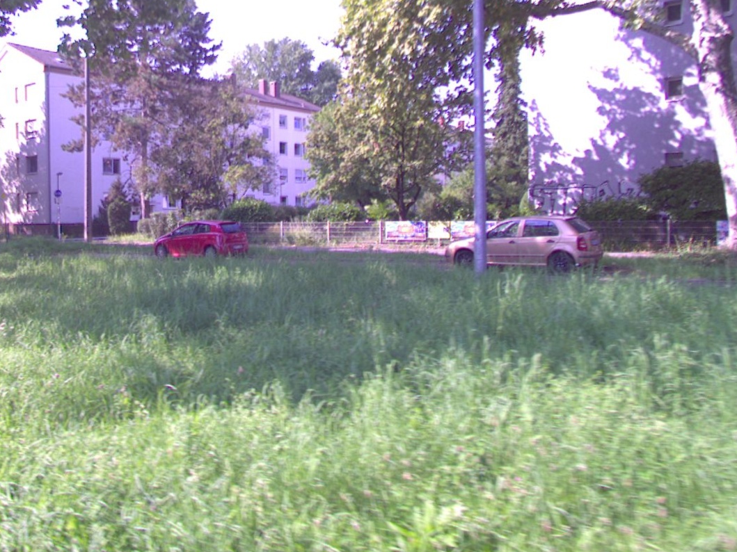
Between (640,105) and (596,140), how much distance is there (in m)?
1.98

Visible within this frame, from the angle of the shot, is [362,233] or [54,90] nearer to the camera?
[362,233]

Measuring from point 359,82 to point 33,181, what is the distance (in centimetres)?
3649

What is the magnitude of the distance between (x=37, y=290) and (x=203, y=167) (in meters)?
31.0

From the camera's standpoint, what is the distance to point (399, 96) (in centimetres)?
2302

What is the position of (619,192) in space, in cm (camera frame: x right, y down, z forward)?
(951, -320, 2910)

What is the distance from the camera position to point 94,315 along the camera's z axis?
704cm

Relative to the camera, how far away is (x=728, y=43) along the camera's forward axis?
18.2 meters

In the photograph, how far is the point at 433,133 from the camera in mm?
27126

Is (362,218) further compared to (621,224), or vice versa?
(362,218)

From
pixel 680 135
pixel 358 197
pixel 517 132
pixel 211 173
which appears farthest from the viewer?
pixel 517 132

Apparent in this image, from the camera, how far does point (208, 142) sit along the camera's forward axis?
40008 millimetres

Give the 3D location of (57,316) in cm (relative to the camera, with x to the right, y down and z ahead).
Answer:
(-331, 45, 703)

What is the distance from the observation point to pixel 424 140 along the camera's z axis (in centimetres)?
3004

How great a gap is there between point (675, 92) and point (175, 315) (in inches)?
1022

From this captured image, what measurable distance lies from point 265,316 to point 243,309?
0.63 metres

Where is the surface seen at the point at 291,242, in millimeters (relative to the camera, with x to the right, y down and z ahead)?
(-3448, -1444, 30875)

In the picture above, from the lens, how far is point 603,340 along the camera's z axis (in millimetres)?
5078

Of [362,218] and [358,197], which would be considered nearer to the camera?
[362,218]

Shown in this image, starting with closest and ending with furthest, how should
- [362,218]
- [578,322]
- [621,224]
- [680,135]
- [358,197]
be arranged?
[578,322] < [621,224] < [680,135] < [362,218] < [358,197]

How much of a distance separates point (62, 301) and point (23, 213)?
4879 centimetres

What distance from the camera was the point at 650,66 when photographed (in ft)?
92.3

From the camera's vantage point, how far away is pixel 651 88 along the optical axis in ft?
92.5
